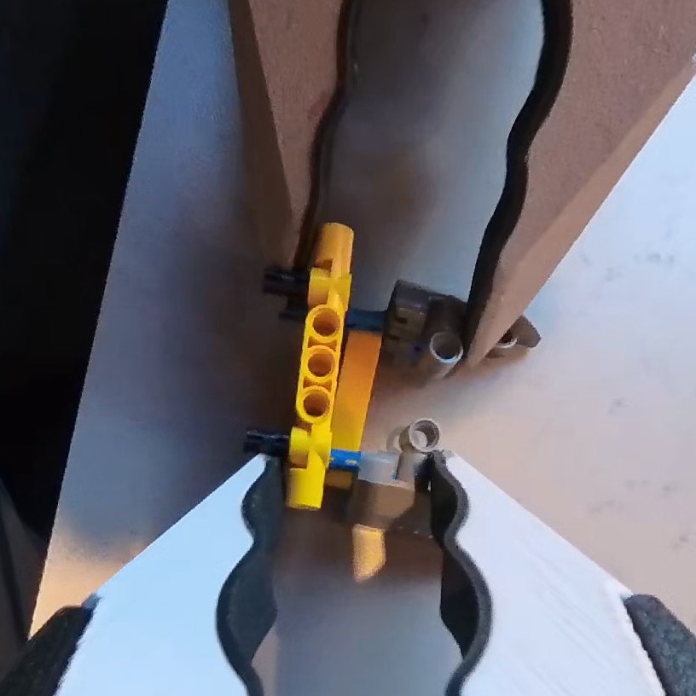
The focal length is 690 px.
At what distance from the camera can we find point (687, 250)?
0.19 meters

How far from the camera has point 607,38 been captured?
0.411 feet

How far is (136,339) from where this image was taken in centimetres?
17.1

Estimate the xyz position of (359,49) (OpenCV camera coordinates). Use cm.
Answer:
(0.3, -7.0, 20.1)

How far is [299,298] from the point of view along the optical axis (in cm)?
15.3

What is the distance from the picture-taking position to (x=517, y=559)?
3.86 inches

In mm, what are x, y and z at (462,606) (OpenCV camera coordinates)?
(18, 40, 98)

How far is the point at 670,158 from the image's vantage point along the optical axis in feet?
0.66

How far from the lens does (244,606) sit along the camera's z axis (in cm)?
9.3

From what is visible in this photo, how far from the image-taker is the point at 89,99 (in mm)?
309

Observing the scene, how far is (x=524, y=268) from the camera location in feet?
0.46
